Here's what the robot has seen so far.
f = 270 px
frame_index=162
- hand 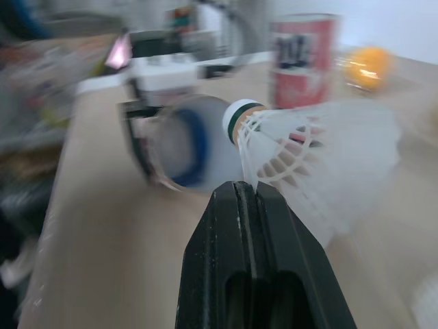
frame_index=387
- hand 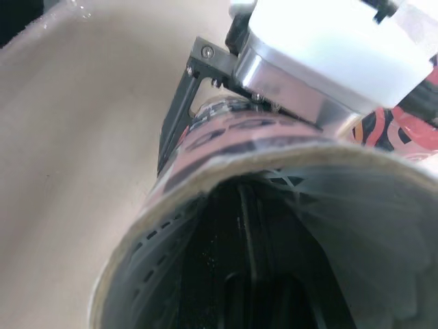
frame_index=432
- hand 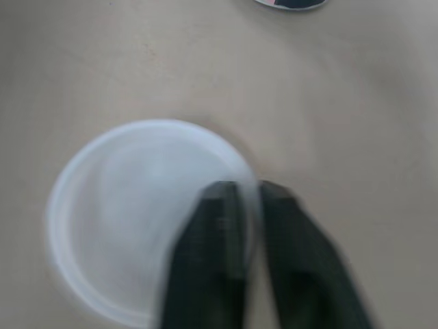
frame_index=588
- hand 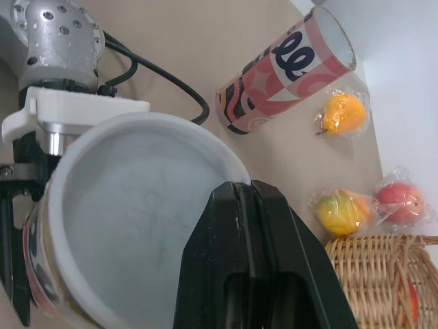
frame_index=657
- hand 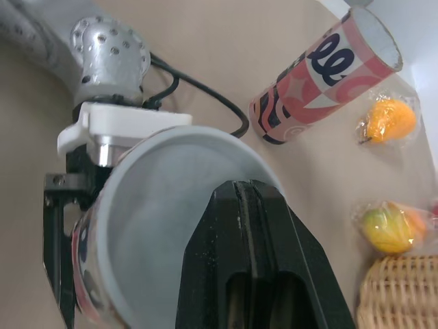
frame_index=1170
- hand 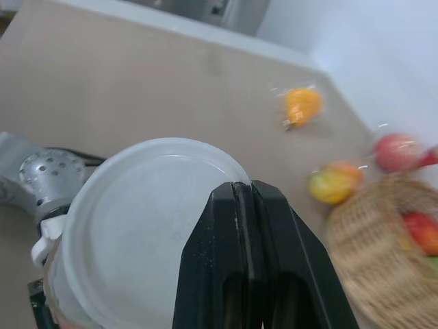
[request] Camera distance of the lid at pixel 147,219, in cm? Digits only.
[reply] 10.3
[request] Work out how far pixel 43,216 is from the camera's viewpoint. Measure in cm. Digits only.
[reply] 23.8
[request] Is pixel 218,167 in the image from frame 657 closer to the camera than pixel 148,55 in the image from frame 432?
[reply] yes
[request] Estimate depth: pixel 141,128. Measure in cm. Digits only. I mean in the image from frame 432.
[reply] 10.2
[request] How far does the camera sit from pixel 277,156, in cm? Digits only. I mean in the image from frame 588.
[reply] 38.5
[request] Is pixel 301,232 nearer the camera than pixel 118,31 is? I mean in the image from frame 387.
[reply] yes
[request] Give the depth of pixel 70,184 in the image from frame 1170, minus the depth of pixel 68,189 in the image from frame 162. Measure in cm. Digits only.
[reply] -5.5
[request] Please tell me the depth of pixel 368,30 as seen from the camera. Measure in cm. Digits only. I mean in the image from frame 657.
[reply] 23.6
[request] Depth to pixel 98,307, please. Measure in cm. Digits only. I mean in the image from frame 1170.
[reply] 9.3
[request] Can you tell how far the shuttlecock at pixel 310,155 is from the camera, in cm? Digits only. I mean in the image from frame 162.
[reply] 13.3
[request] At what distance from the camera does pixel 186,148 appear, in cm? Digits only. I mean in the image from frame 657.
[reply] 9.6
